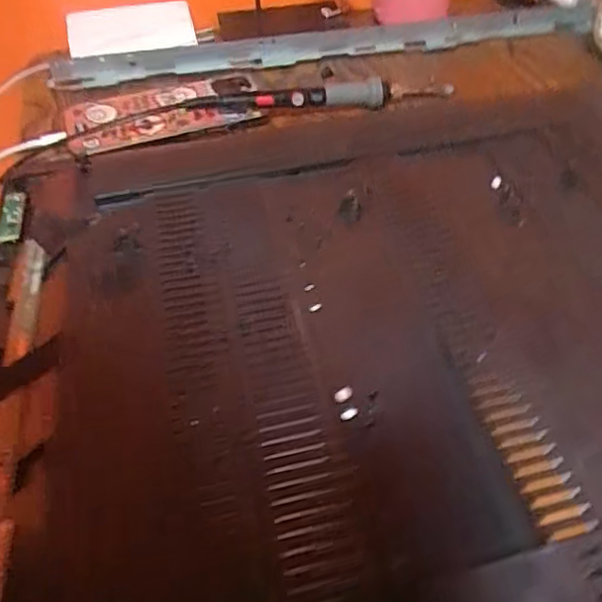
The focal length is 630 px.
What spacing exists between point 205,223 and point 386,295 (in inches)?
4.02

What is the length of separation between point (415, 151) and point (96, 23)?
1.020 feet

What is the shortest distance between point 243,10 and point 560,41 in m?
0.289

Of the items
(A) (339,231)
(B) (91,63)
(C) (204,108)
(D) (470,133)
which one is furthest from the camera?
(B) (91,63)

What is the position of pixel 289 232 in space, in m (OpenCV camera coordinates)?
(-0.006, -0.036, 0.324)

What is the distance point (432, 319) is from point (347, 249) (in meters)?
0.062

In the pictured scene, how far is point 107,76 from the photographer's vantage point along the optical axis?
20.49 inches

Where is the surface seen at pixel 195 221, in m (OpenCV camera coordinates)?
(-0.053, -0.040, 0.320)

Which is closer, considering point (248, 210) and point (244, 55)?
point (248, 210)

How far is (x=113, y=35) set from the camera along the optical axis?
510 millimetres

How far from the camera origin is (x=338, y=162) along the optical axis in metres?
0.351

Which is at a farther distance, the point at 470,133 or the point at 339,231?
the point at 470,133

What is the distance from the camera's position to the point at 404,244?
324mm

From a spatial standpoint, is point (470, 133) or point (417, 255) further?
point (470, 133)

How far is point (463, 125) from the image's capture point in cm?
36.4

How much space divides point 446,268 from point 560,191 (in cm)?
7.3

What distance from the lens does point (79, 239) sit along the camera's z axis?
0.327 meters

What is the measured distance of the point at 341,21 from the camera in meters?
0.524

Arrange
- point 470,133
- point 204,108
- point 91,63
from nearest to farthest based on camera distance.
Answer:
1. point 470,133
2. point 204,108
3. point 91,63

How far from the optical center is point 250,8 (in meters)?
0.570

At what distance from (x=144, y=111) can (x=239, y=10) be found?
0.173m

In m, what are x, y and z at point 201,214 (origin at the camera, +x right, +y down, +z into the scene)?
(-0.050, -0.045, 0.324)

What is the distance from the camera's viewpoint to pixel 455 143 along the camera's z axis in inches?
13.97
